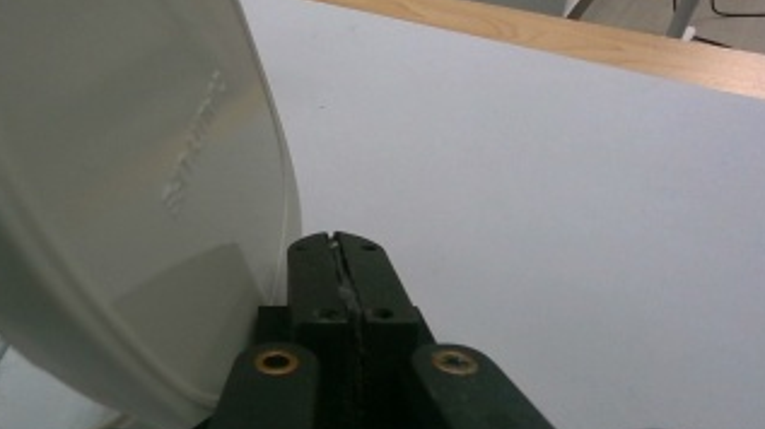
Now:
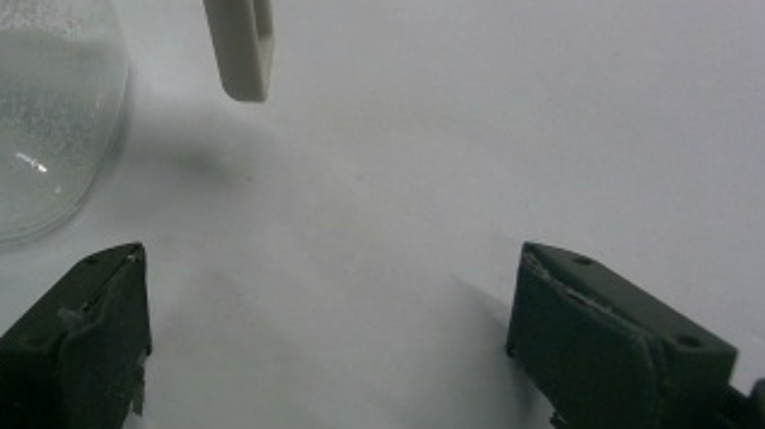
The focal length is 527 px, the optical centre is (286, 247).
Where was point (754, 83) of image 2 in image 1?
[737, 419]
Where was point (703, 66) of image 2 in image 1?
[693, 402]
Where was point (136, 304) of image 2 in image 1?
on the gripper
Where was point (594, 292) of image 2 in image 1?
on the gripper
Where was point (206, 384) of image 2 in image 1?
out of view
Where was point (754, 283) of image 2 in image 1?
out of view
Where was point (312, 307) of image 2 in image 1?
out of view
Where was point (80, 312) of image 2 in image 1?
on the gripper
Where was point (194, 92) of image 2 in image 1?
out of view
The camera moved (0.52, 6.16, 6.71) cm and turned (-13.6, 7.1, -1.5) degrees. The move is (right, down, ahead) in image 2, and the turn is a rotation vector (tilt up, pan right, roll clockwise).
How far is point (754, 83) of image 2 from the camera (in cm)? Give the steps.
In image 1: (737, 419)
Lens distortion: small
Without the rotation = (737, 419) rotated by (13.6, -7.1, 1.5) degrees = (615, 289)
Disparity in y = 289 − 83 = 206 px
Pixels from centre = 289 − 247 = 42 px
Depth = (focal length × move down − pixels from centre × move ahead) ÷ disparity = (527 × 6.16 − 42 × 6.71) ÷ 206 = (3246.32 − 281.82) ÷ 206 = 2964.5 ÷ 206 = 14.4 cm
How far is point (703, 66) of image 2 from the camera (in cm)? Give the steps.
In image 1: (693, 402)
Lens distortion: small
Without the rotation = (693, 402) rotated by (13.6, -7.1, 1.5) degrees = (582, 274)
Disparity in y = 274 − 66 = 208 px
Pixels from centre = 274 − 247 = 27 px
Depth = (focal length × move down − pixels from centre × move ahead) ÷ disparity = (527 × 6.16 − 27 × 6.71) ÷ 208 = (3246.32 − 181.17) ÷ 208 = 3065.15 ÷ 208 = 14.7 cm
